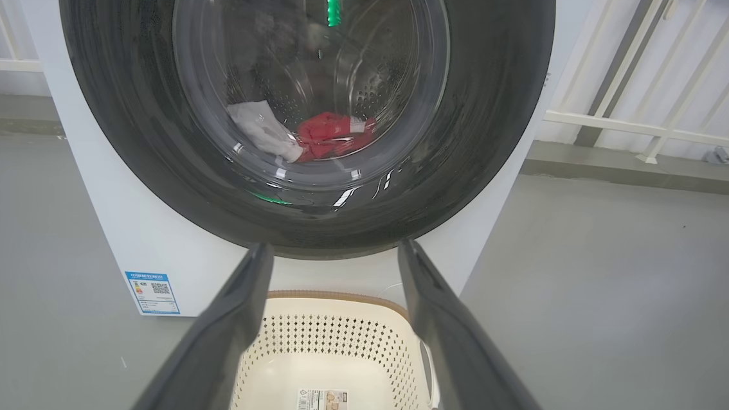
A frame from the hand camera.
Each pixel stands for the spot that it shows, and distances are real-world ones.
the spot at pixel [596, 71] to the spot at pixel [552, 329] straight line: 1.213 m
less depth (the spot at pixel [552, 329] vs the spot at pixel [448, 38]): The spot at pixel [448, 38]
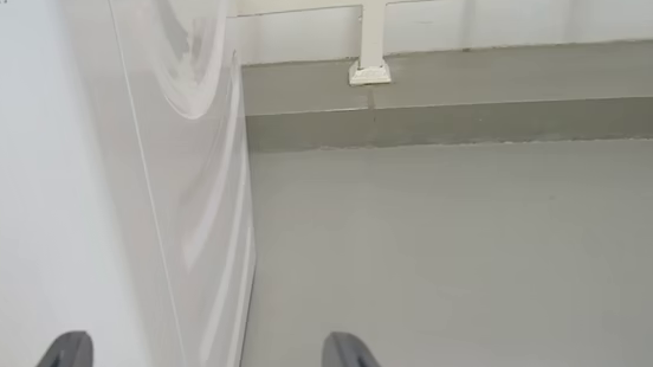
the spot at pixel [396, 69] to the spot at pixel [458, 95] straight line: 0.182 m
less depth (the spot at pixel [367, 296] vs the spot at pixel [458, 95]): The spot at pixel [367, 296]
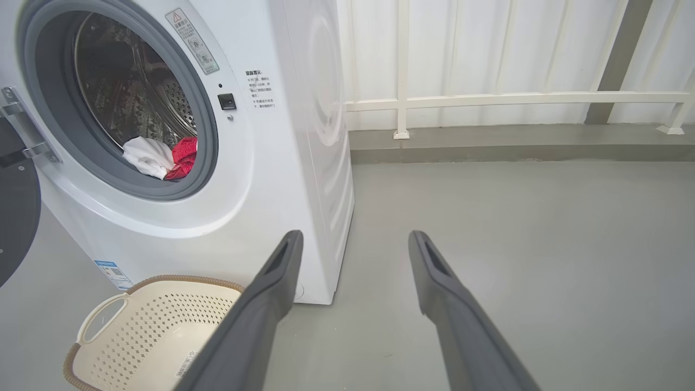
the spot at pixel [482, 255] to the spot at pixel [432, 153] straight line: 0.606 m
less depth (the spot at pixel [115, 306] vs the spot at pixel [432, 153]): The spot at pixel [115, 306]
